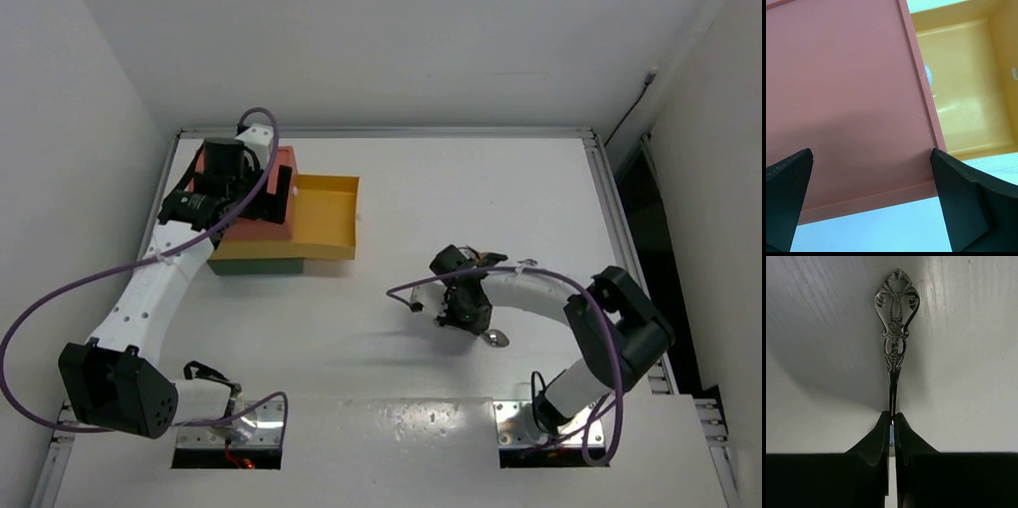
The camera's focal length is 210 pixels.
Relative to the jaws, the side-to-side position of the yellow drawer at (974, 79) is 14.3cm right.
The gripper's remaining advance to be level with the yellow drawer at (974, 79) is 16.1cm.
